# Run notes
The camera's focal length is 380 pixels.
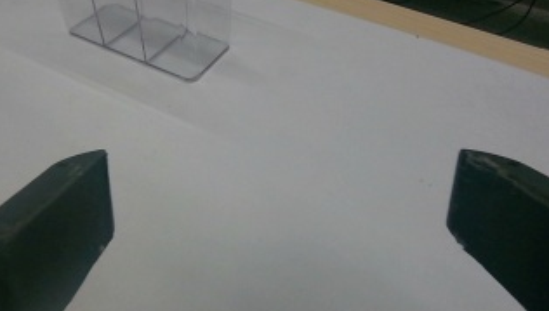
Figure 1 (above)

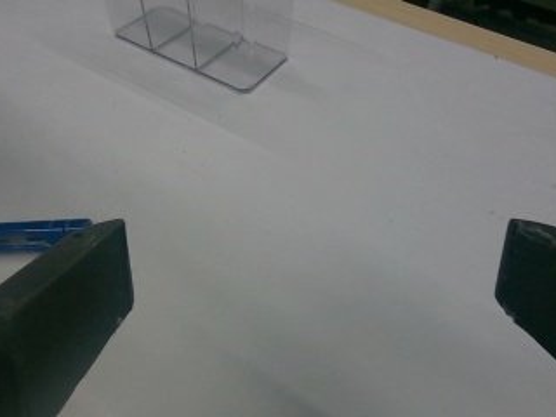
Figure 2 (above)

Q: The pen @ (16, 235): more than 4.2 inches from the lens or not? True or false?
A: True
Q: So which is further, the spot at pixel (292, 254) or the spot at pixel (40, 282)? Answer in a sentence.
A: The spot at pixel (292, 254) is the more distant one.
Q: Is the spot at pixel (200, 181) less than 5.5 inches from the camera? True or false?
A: False
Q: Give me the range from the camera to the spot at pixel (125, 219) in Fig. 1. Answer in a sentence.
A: Its depth is about 7.7 inches.
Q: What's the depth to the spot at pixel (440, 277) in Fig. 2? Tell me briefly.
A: 7.2 inches from the camera.
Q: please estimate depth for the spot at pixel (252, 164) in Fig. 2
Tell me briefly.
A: About 8.6 inches from the camera.
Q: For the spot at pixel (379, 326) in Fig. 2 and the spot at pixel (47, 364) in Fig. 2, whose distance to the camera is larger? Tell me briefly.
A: Farther: the spot at pixel (379, 326) in Fig. 2
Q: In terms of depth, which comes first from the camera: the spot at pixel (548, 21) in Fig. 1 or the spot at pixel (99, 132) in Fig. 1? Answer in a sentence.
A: The nearer one is the spot at pixel (99, 132) in Fig. 1.
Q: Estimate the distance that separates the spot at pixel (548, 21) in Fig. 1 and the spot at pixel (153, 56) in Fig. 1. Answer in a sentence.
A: It's about 77.2 inches.
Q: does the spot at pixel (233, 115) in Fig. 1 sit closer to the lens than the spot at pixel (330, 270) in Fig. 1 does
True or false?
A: False
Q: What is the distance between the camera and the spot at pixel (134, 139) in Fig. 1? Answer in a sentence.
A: I'd say 9.2 inches.
